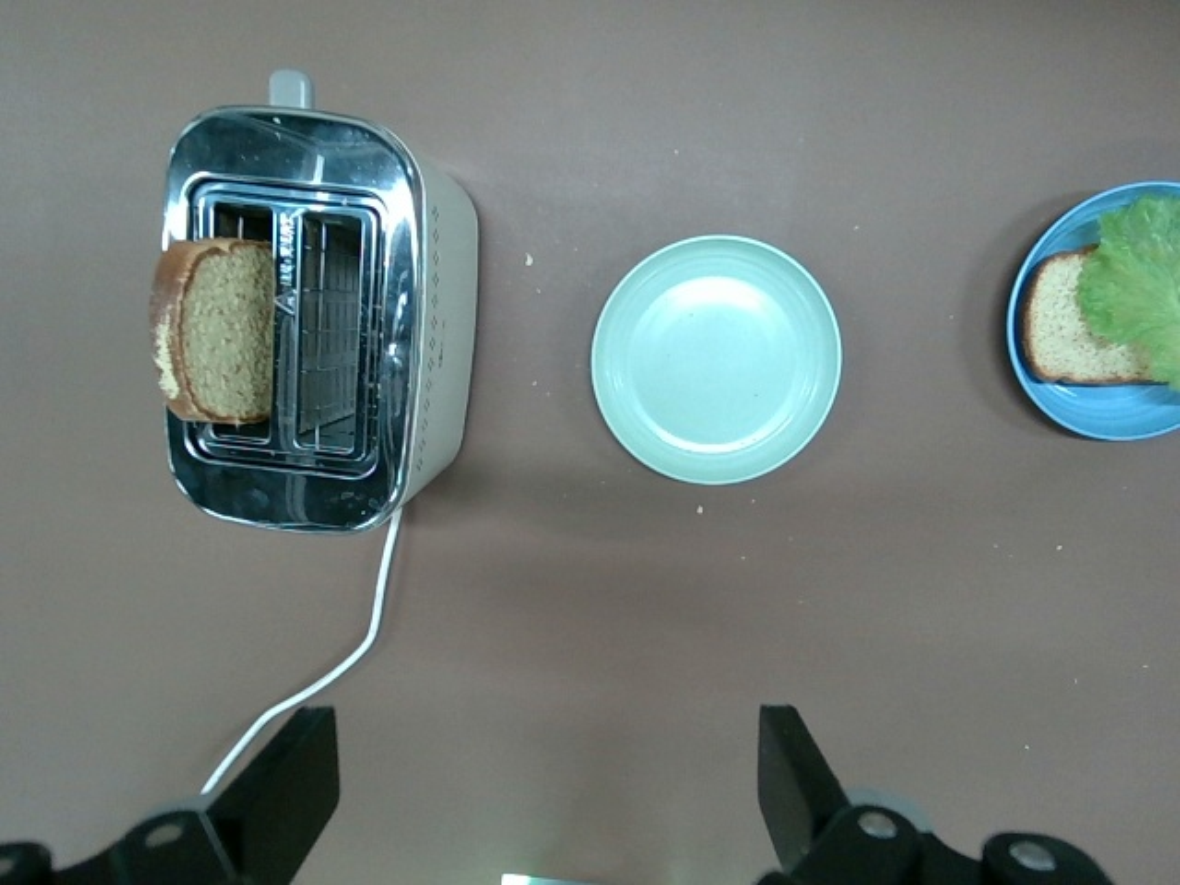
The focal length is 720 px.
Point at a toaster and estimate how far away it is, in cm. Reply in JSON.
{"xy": [371, 231], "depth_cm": 40.6}
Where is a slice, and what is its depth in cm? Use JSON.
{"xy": [214, 284], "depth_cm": 39.0}
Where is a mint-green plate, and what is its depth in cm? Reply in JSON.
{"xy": [714, 358], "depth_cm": 58.5}
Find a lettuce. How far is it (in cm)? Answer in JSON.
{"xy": [1129, 284], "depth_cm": 52.9}
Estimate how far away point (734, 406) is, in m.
0.591
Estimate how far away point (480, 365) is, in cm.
60.1
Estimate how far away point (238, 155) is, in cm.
39.9
